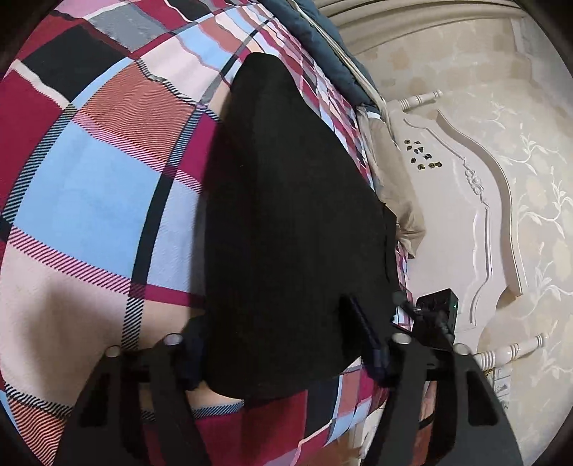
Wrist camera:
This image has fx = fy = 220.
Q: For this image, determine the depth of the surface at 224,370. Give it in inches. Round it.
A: Along the camera's viewing axis, the surface at 224,370 is 3 inches out.
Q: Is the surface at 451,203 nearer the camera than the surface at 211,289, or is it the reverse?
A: Between the surface at 451,203 and the surface at 211,289, the one that comes first in depth is the surface at 211,289.
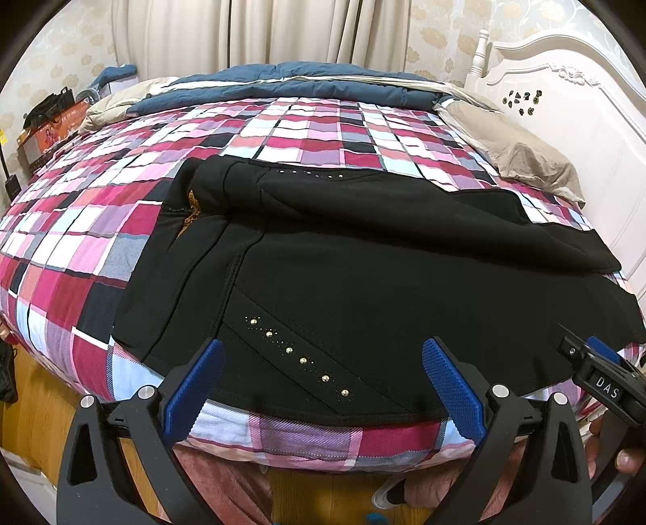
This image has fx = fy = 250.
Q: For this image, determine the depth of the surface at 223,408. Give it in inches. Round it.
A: Along the camera's viewing axis, the surface at 223,408 is 5 inches out.
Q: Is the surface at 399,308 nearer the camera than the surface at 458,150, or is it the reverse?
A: Between the surface at 399,308 and the surface at 458,150, the one that comes first in depth is the surface at 399,308.
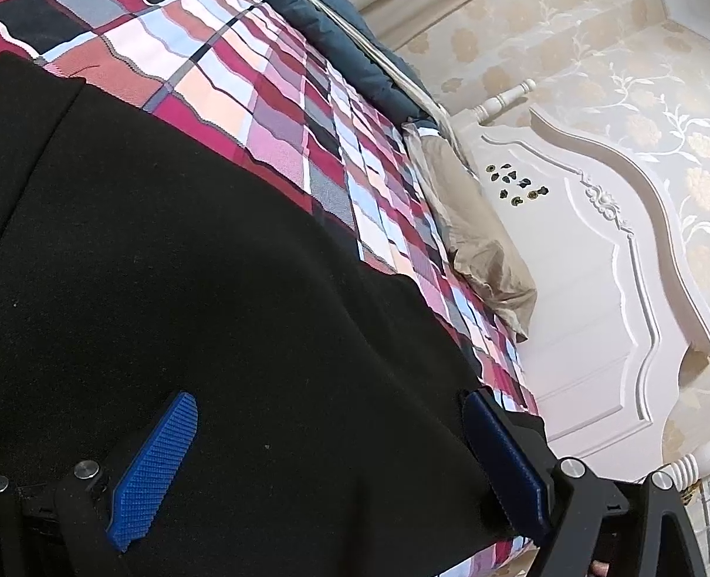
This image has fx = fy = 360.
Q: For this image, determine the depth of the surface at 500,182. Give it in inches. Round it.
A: Along the camera's viewing axis, the surface at 500,182 is 46 inches out.
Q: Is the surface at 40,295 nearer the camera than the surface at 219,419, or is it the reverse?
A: Between the surface at 40,295 and the surface at 219,419, the one that comes first in depth is the surface at 40,295.
